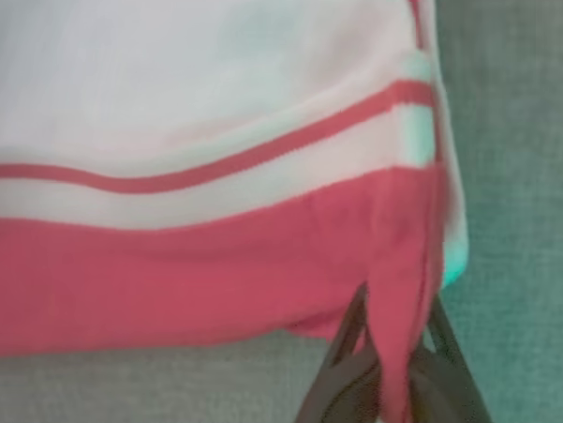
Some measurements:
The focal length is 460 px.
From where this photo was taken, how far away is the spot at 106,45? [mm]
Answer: 128 millimeters
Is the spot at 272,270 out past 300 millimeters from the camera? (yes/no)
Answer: no
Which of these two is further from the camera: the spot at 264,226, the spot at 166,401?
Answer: the spot at 166,401
